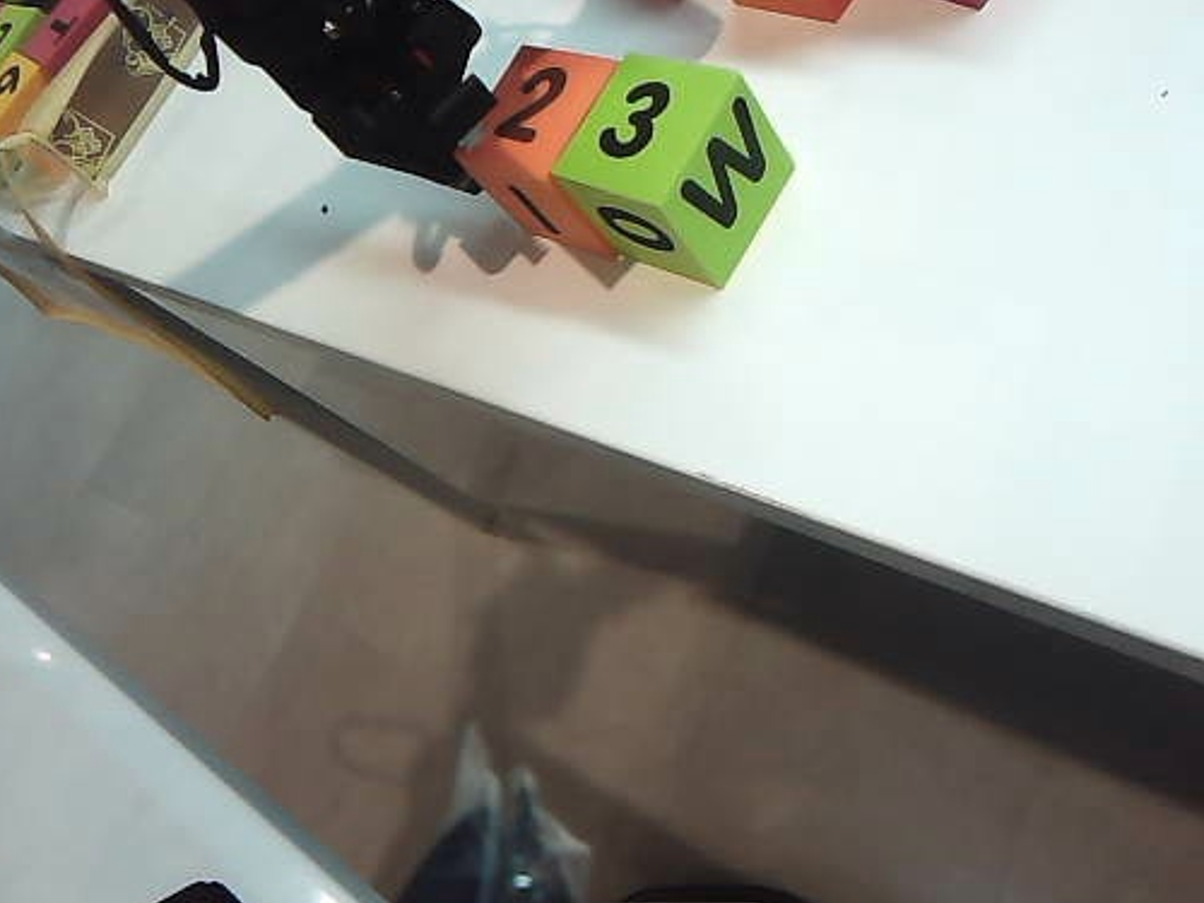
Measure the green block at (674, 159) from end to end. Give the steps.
True size ≈ 6.8 cm
Endpoints: (593, 106), (764, 218)
Size in the image = √((764 - 593)² + (218 - 106)²) = 204 px
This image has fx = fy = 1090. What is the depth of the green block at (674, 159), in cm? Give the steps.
Depth = focal length · true size / size in the image = 1090 · 6.8 / 204 = 36.3 cm
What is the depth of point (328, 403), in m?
1.640
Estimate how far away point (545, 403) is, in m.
0.385
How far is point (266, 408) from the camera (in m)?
0.765
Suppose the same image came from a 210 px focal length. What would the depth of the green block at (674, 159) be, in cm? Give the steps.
Depth = focal length · true size / size in the image = 210 · 6.8 / 204 = 7.0 cm
